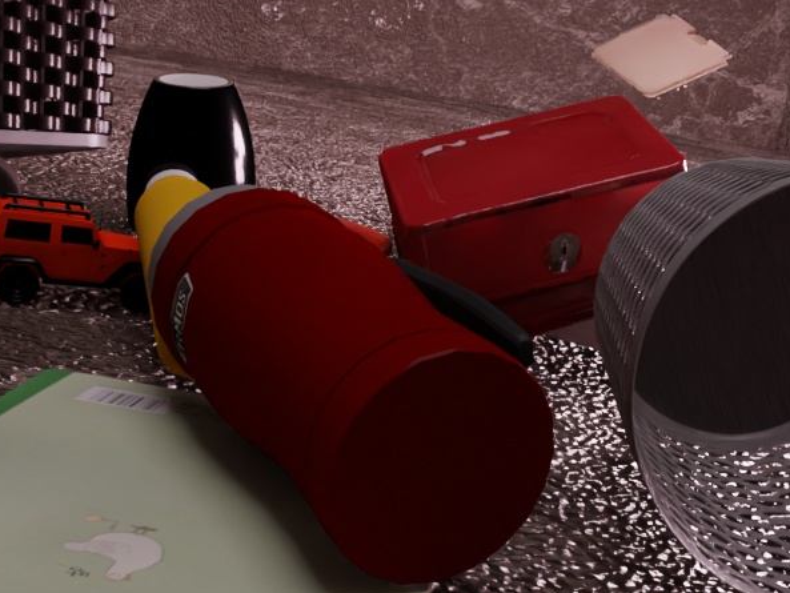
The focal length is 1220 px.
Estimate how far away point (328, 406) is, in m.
0.40
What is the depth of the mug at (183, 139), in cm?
84.2
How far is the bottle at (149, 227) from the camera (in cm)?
58.9
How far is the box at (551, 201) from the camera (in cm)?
68.1
